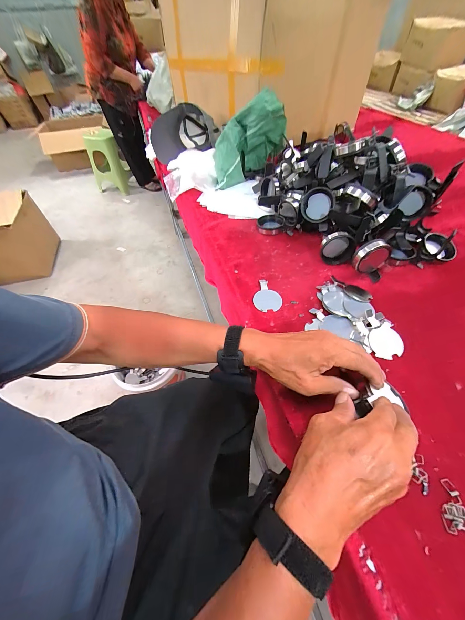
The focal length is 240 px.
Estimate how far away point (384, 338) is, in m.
0.394
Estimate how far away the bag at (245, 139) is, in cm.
70.7
